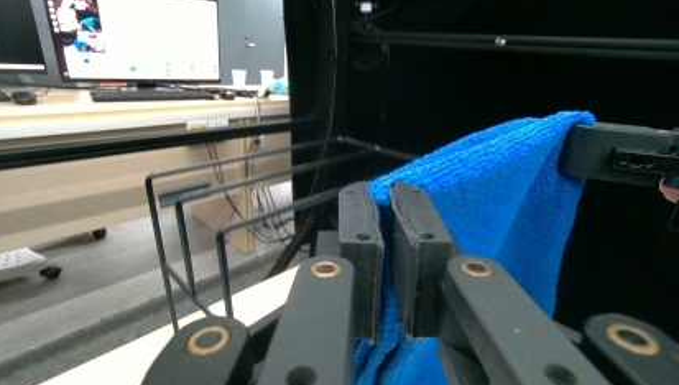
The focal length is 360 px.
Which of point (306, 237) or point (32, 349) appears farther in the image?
point (306, 237)

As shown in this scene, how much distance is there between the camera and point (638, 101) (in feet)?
2.813

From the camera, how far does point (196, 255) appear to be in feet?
5.661

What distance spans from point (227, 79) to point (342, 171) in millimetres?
938

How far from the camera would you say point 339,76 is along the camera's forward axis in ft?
4.486

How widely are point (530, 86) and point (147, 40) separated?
4.791 ft

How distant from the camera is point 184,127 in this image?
136.1 cm

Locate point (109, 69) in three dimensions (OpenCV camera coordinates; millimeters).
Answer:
(-924, -492, 1435)

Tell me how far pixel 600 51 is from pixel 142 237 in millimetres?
2002

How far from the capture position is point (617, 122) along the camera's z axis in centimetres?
90.0

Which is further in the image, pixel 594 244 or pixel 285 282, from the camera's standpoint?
pixel 594 244

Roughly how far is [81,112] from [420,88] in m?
1.126

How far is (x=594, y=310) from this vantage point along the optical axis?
3.479 feet

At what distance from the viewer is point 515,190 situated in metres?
0.162

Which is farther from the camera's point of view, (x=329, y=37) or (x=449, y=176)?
(x=329, y=37)

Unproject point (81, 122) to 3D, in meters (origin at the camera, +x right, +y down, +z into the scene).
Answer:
(-0.800, -0.216, 1.108)

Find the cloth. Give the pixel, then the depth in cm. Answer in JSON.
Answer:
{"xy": [497, 193], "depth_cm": 15.5}

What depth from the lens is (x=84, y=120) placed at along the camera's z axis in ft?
3.646
